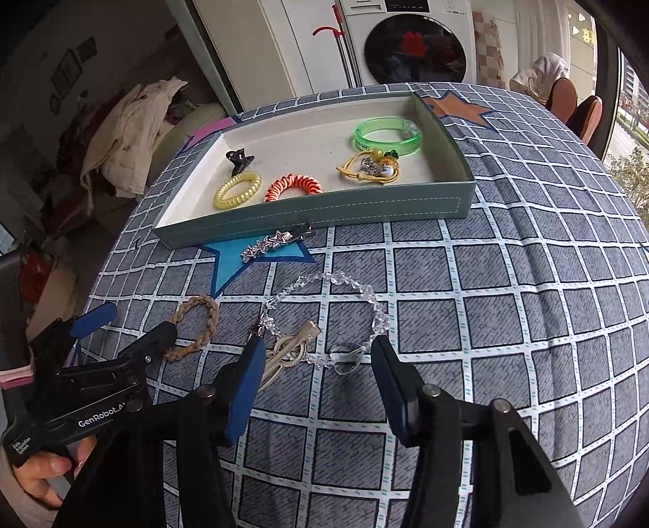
- depth at pixel (485,413): 60 mm.
- measured depth of pixel (237,166): 278 mm.
- spatial distance pixel (485,413) to pixel (261,327): 137 mm.
- pixel (477,313) depth: 131 mm.
- depth to pixel (221,265): 205 mm.
- estimated depth of pixel (261,327): 158 mm.
- est. distance pixel (495,316) to pixel (287,386): 132 mm.
